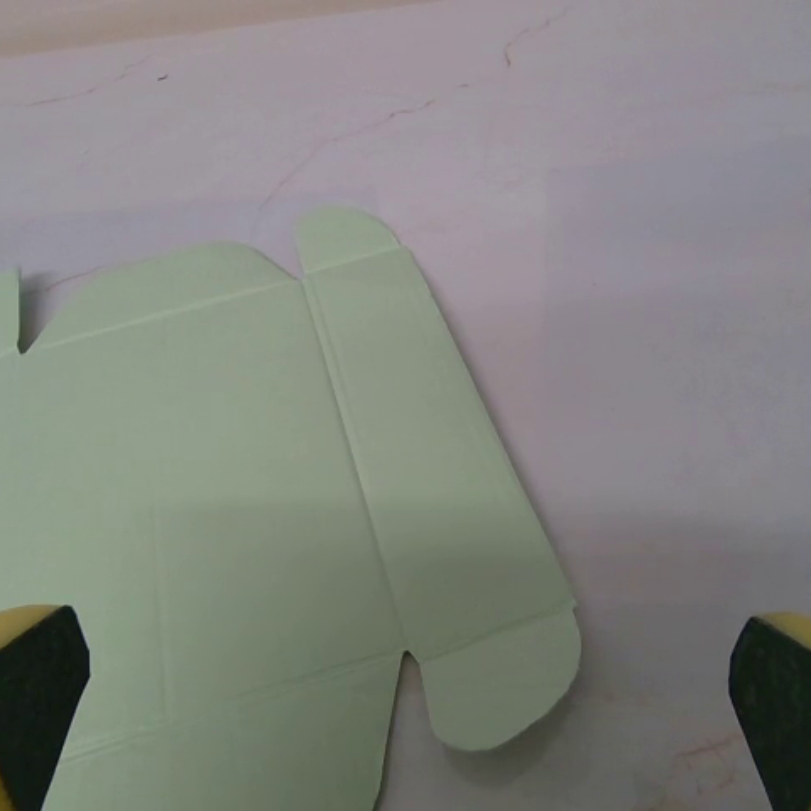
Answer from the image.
1. How much further along its pointing direction must the tool tip go to reach the level of the green paper at (x=237, y=460)?
9.9 centimetres
2. Looking at the image, how far left or right of the fingertips is the green paper at (x=237, y=460)?
5.0 centimetres left
